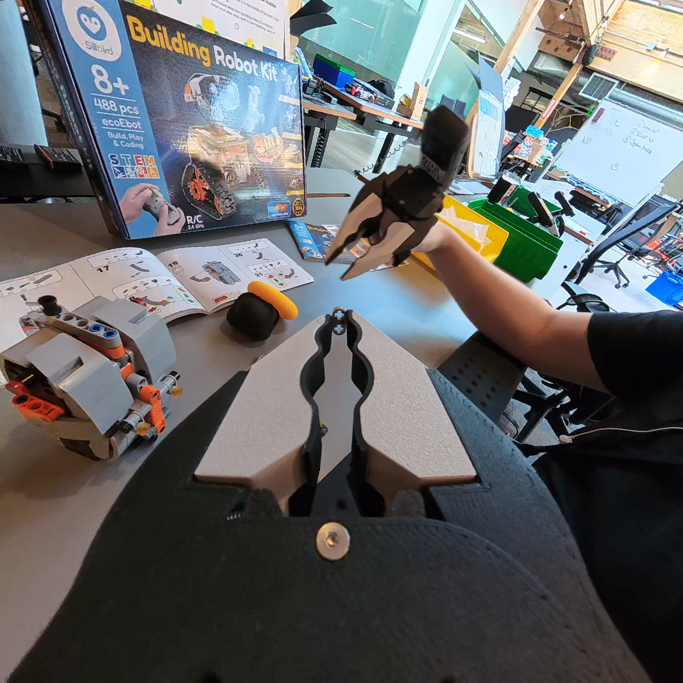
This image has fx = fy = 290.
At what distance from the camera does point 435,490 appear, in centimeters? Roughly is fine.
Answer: 6 cm
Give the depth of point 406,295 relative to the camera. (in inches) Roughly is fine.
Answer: 21 in
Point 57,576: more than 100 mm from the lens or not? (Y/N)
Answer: Y
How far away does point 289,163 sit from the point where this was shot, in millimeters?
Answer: 494 mm
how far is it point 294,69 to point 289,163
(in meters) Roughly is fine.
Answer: 0.13 m
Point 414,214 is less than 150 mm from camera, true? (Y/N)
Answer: N
